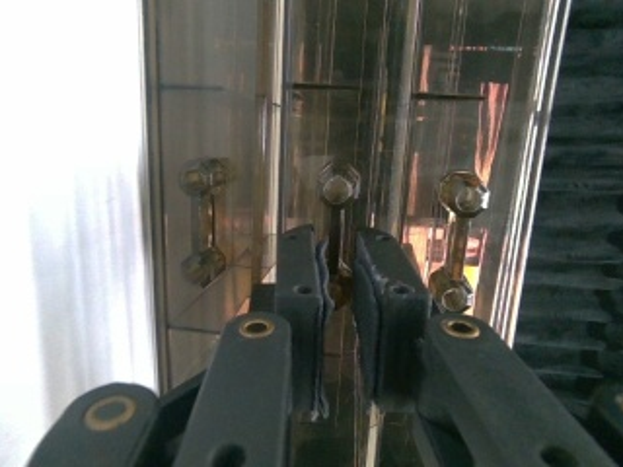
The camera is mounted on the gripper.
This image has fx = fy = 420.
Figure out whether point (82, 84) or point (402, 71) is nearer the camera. Point (82, 84)
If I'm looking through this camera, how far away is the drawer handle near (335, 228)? 3.9 inches
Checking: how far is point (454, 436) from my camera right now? 2.5 inches
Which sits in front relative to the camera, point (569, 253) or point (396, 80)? Point (396, 80)
